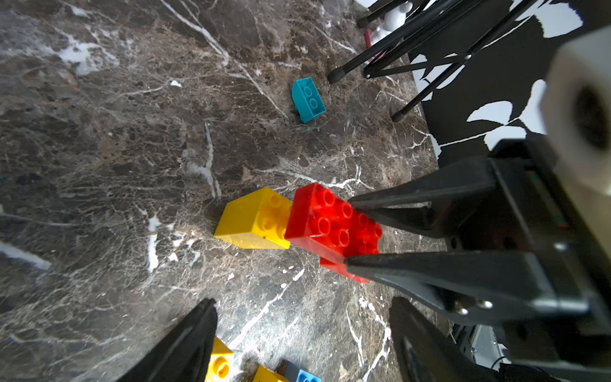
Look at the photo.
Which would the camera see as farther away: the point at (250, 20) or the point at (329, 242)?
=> The point at (250, 20).
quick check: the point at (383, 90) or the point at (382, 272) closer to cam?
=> The point at (382, 272).
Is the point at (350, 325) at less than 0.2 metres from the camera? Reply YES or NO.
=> NO.
